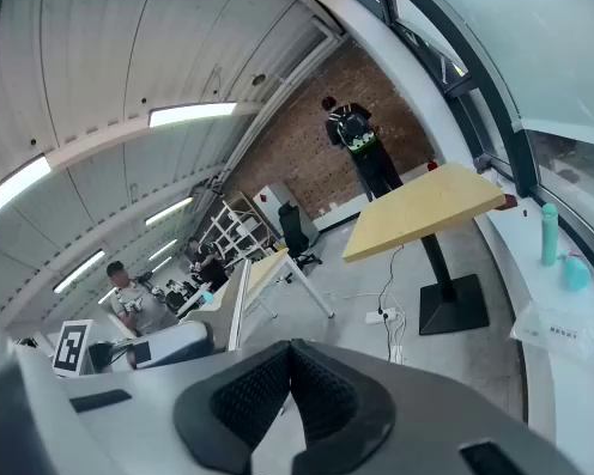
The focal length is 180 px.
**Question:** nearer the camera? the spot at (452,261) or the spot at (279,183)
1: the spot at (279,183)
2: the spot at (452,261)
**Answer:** 2

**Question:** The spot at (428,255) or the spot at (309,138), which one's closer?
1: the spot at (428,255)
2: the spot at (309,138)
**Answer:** 1

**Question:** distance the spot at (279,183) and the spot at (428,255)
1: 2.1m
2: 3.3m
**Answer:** 2

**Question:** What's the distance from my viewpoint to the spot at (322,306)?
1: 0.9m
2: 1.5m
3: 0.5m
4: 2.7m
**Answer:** 2

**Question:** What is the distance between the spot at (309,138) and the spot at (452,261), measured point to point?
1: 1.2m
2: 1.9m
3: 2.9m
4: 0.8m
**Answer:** 3

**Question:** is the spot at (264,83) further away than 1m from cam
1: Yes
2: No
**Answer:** 1

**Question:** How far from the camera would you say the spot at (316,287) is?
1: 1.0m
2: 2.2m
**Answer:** 2

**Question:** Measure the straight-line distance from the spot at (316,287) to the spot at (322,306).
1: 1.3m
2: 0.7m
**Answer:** 2

